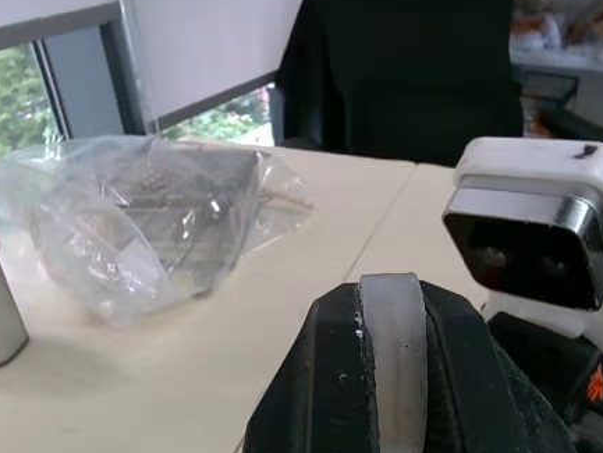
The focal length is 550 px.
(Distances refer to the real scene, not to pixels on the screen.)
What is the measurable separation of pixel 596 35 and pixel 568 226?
5.469 ft

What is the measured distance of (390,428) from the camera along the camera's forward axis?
7.7cm

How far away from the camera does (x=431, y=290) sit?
8.9 cm

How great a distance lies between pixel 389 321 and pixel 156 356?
0.379 meters

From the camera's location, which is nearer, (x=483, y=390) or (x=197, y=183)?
(x=483, y=390)

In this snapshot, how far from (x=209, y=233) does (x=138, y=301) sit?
92 mm

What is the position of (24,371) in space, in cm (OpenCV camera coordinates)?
(-21.0, 11.0, 41.9)

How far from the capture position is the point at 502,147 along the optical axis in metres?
0.144

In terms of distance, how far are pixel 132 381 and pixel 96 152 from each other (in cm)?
21.6

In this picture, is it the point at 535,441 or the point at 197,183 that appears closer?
the point at 535,441

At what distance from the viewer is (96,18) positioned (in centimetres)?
84.5

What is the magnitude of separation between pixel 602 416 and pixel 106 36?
0.863 m

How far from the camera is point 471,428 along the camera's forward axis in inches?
2.34

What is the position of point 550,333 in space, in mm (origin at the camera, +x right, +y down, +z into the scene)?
(78, 34, 166)

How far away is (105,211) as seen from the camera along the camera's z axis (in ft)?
1.429

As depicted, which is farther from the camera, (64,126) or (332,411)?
(64,126)

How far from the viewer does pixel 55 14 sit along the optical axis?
84.2 cm

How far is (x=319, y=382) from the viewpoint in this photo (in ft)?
0.224

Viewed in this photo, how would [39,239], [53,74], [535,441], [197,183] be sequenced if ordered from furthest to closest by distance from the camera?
[53,74] → [197,183] → [39,239] → [535,441]

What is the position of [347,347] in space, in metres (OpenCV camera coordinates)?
(0.006, 0.017, 0.075)

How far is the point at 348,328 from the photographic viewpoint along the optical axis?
0.080 meters

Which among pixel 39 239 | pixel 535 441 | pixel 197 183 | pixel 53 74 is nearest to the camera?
pixel 535 441
